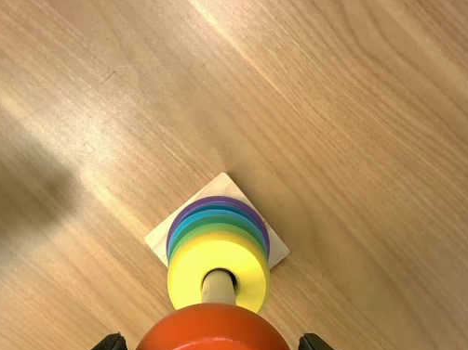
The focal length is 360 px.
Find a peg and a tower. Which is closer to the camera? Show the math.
Peg: at (218, 288), depth ≈ 14.8 cm
Tower: at (218, 226), depth ≈ 18.6 cm
Depths: 14.8 < 18.6
Closer to the camera: peg
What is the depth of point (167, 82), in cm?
29.2
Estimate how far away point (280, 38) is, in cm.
28.9
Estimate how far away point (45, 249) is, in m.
0.305
